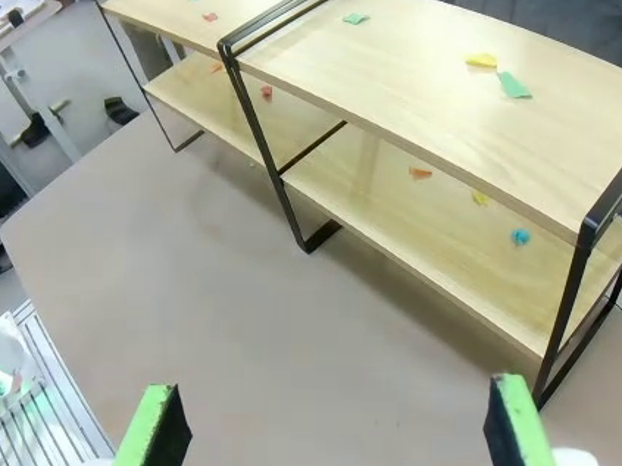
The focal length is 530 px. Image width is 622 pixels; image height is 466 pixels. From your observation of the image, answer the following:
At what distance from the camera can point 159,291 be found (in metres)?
0.818

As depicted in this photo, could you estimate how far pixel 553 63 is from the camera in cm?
43.6

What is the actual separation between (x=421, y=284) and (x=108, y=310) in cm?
49.4

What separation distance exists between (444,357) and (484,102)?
0.344 meters

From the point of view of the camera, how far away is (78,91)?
9.251ft

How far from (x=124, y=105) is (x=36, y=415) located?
6.685 feet

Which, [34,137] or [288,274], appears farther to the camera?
[34,137]

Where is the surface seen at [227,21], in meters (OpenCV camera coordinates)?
(-0.102, -0.260, 0.612)

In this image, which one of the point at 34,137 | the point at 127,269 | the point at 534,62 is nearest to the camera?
the point at 534,62

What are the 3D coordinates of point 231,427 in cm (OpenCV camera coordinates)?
(-10.2, 24.8, 64.4)

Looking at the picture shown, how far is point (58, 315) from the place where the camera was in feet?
2.735

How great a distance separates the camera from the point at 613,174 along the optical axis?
0.342 meters

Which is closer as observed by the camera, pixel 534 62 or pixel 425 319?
pixel 534 62

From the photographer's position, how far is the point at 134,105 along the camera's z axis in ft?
8.700

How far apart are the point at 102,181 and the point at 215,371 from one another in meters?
0.539

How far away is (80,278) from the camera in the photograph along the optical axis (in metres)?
0.876

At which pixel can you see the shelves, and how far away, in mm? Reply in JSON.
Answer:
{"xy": [433, 88], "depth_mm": 443}

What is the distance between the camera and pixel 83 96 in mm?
2782
